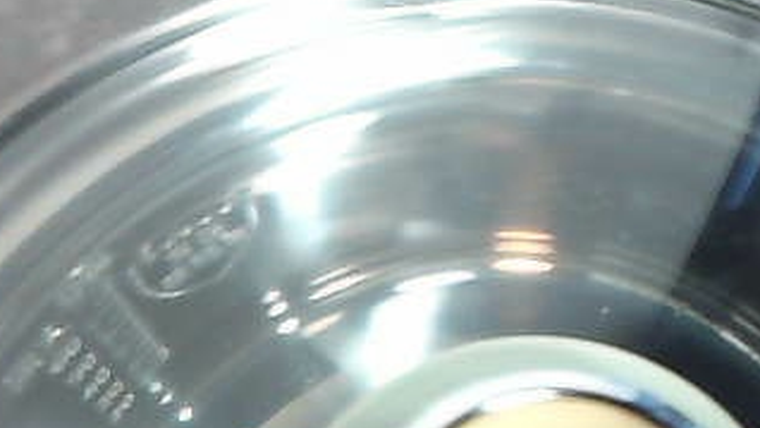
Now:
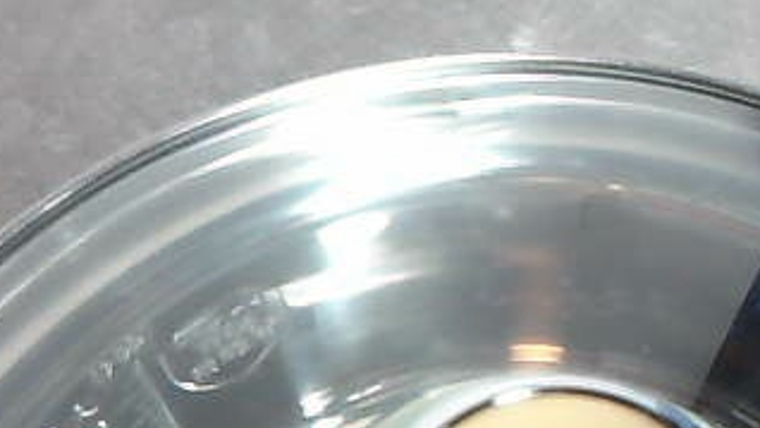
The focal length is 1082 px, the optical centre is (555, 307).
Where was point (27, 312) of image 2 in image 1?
out of view
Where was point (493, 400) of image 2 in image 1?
[478, 413]
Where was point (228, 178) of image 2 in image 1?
[186, 89]
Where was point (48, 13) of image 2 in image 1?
out of view
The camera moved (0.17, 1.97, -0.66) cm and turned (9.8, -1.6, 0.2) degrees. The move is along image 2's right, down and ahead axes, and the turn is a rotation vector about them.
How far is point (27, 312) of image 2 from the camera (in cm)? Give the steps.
Same point in image 1: out of view, so can't triangulate
Depth ~ 19.2 cm
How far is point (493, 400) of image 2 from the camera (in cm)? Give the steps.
Same point in image 1: (478, 413)
Lens distortion: small
Without the rotation = (478, 413) rotated by (-9.8, 1.6, -0.2) degrees = (507, 605)
Shift in y = 605 - 400 = 205 px
Pixels from centre = 605 - 307 = 298 px
Depth = (focal length * move down - pixels from centre * move ahead) / shift = (1082 * 1.97 - 298 * (-0.66)) / 205 = (2131.54 - (-196.68)) / 205 = 2328.22 / 205 = 11.4 cm
